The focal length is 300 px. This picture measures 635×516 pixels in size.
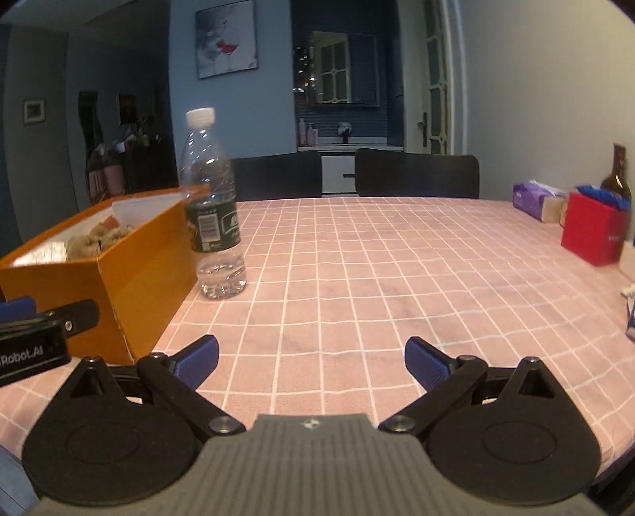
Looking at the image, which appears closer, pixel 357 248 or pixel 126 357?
pixel 126 357

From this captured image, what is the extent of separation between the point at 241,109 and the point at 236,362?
1.937 metres

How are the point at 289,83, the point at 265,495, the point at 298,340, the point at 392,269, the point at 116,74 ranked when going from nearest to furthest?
the point at 265,495 < the point at 298,340 < the point at 392,269 < the point at 289,83 < the point at 116,74

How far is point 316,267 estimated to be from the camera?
0.407 meters

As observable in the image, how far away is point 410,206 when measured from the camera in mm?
694

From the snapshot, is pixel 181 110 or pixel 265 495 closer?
pixel 265 495

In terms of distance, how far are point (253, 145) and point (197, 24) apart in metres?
1.039

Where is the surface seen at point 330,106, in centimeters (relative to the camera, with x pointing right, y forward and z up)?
(11.6, 222.9, 133.5)

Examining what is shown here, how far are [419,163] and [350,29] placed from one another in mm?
1987

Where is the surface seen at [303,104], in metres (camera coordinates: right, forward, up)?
(-0.114, 2.173, 1.329)

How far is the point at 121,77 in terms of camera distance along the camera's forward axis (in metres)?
2.221

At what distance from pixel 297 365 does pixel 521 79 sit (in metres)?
1.045

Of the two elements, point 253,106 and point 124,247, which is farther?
point 253,106

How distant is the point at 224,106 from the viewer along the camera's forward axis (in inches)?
68.09

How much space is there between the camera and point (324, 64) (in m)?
2.018

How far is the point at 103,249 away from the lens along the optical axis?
309 millimetres

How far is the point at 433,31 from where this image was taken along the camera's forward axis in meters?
1.285

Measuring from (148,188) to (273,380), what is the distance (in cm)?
319.6

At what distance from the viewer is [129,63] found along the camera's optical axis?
2270 millimetres

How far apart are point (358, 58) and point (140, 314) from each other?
2.567 m

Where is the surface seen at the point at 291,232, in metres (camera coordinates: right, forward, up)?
(-0.048, 0.546, 0.063)

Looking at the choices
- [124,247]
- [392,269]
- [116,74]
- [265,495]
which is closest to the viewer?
[265,495]

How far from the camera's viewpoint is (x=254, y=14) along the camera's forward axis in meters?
1.417
